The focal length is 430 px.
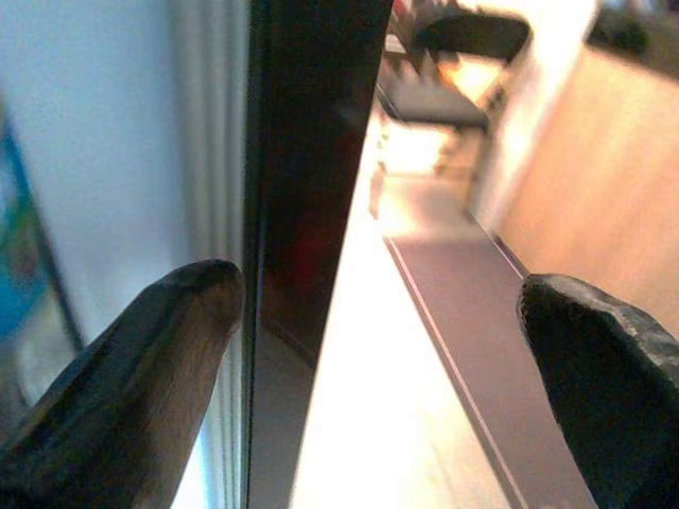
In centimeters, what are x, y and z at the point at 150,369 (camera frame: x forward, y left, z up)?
(6.3, 2.8, -1.7)

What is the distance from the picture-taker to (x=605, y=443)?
0.072m

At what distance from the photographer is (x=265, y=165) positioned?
92 mm

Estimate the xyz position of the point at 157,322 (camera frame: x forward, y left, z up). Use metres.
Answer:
(0.067, 0.028, -0.011)

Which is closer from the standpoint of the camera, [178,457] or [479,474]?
[178,457]

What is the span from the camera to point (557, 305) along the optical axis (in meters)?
0.084

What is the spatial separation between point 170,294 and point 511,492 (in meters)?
0.986

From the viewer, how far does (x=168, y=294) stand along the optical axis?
7.4 centimetres

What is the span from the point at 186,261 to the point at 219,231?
0.013 meters

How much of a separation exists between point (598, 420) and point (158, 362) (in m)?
0.073

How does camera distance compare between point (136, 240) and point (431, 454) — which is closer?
point (136, 240)

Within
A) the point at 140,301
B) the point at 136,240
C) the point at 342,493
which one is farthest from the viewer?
the point at 342,493

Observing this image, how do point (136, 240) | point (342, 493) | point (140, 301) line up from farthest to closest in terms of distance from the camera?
1. point (342, 493)
2. point (136, 240)
3. point (140, 301)

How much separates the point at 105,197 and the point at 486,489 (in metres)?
0.967

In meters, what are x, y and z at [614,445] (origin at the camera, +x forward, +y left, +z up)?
(0.070, -0.045, -0.031)

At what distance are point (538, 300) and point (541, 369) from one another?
1.5cm

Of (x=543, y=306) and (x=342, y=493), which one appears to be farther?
(x=342, y=493)

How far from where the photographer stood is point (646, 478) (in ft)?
0.211

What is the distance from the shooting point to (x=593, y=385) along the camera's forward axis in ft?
0.243

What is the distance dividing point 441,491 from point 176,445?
0.921 m

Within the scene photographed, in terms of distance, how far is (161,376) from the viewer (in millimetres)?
65

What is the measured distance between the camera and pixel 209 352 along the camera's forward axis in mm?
82

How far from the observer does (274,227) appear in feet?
0.347
